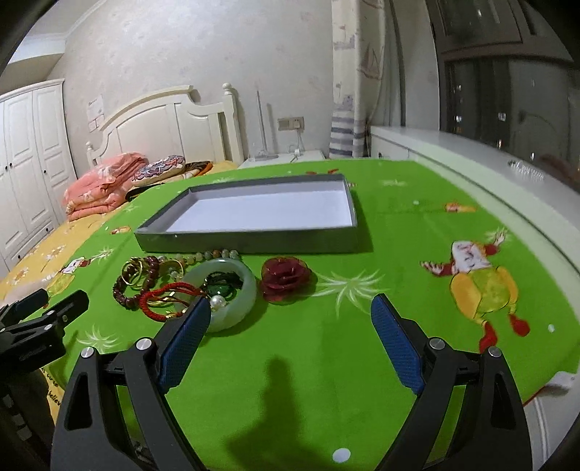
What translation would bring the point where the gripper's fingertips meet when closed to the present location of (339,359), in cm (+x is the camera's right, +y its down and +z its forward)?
(3.2, 4.5, 0.6)

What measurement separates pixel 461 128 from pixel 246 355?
1195mm

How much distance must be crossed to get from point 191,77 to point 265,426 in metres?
1.767

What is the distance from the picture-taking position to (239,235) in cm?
23.1

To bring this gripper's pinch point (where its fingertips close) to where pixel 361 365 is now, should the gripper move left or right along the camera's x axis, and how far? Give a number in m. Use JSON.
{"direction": "right", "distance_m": 0.046}

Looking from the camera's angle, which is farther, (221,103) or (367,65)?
(221,103)

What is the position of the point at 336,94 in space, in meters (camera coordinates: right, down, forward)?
(0.242, -0.788, 1.015)

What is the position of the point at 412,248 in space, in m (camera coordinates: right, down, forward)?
(0.132, 0.010, 0.220)

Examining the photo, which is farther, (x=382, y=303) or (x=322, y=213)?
(x=322, y=213)

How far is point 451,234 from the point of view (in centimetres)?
22.9

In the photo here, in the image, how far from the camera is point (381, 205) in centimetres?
30.9

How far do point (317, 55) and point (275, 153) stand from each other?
29.91 inches

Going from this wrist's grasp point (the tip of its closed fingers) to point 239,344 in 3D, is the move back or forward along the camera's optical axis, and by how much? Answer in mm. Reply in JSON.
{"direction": "forward", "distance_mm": 24}

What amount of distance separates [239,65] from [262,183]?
4.336 ft

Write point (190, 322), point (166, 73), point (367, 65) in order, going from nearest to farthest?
point (190, 322) < point (367, 65) < point (166, 73)

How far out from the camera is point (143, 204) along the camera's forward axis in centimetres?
46.5

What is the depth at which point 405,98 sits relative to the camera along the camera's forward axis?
0.801 m

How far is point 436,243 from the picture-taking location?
21.9 centimetres

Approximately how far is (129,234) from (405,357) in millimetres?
436

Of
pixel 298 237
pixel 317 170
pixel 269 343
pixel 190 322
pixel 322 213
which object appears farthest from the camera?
pixel 317 170

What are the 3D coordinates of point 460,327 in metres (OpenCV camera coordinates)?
(0.135, 0.070, 0.131)

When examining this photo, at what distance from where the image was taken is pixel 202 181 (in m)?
0.538

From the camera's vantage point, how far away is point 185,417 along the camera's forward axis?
102 millimetres

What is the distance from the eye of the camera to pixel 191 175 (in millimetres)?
1190

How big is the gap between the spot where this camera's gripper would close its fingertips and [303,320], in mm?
47

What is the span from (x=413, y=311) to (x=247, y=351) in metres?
0.133

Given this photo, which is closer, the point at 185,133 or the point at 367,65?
the point at 367,65
